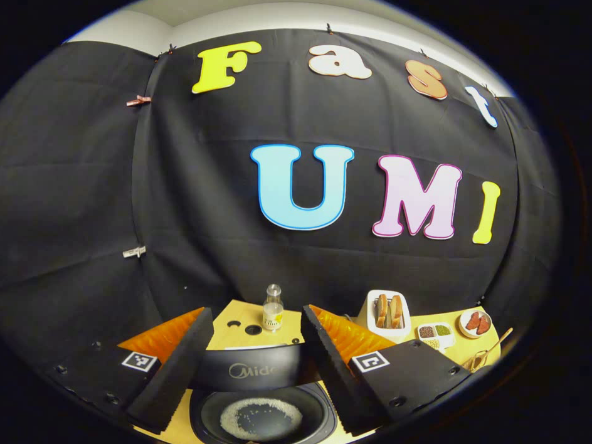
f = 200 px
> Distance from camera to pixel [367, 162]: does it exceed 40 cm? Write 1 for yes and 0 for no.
1
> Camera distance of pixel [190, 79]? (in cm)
about 55.1 cm
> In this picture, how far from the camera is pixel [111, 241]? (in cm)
about 50.1 cm
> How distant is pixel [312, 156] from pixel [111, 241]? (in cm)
about 80.0 cm
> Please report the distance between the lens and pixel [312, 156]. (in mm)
about 612 mm
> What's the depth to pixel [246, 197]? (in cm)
about 66.6 cm
